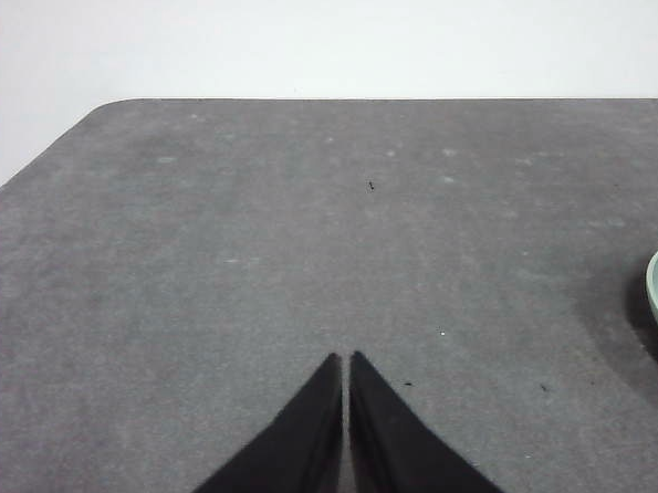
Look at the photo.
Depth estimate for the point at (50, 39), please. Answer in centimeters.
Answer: Its depth is about 65.0 centimeters.
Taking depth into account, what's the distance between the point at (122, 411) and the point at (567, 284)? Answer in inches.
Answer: Straight line: 11.3 inches.
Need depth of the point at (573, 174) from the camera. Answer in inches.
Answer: The point at (573, 174) sits about 19.4 inches away.
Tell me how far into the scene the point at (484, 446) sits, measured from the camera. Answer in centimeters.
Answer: Roughly 23.7 centimeters.
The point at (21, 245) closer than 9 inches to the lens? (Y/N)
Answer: N.
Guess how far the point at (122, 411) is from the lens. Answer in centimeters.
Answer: Roughly 25.6 centimeters from the viewpoint.
